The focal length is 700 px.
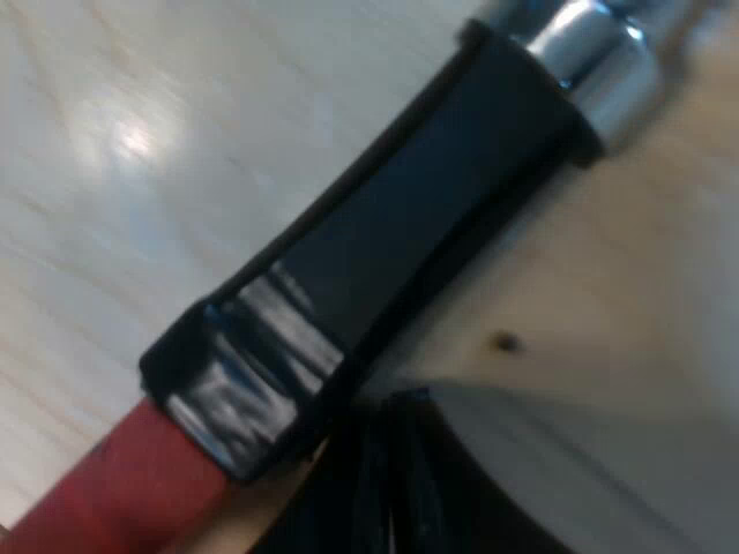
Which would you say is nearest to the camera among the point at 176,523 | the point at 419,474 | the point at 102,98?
the point at 419,474

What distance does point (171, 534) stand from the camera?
105 millimetres

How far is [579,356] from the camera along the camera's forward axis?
0.11 metres

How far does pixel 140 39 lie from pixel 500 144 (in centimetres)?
6.8

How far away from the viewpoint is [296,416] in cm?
9.5

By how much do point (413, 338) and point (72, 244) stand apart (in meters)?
0.07

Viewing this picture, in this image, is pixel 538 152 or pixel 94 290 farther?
pixel 94 290

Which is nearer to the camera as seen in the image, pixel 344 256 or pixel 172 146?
pixel 344 256

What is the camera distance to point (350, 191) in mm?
95

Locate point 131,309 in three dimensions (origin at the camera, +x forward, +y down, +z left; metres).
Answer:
(0.130, 0.004, 0.046)

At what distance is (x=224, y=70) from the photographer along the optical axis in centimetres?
12.0

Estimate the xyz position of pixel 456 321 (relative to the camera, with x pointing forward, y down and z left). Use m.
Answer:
(0.116, 0.005, -0.013)

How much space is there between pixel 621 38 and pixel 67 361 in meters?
0.11

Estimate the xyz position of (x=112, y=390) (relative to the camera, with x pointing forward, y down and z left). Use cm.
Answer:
(13.3, 1.9, 5.0)

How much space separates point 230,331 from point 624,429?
63mm

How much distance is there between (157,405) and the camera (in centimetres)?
9.9

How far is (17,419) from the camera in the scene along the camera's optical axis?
139 millimetres

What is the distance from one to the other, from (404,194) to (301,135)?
1.31 inches

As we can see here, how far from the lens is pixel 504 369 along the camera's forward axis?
0.12m

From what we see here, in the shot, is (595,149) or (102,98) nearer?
(595,149)

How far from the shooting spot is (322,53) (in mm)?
115

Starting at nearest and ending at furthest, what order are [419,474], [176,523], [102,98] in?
1. [419,474]
2. [176,523]
3. [102,98]

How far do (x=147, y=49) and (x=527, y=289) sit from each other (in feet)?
0.25
